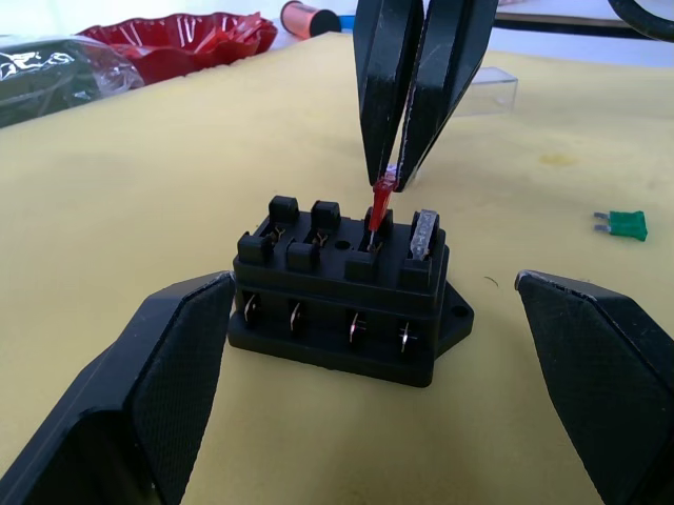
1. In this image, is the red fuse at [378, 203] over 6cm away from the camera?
yep
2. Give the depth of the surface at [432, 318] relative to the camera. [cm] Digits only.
11.5
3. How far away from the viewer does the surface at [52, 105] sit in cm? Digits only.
35.7
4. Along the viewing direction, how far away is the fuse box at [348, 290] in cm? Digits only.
12.1
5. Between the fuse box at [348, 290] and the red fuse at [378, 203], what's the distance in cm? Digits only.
3.0
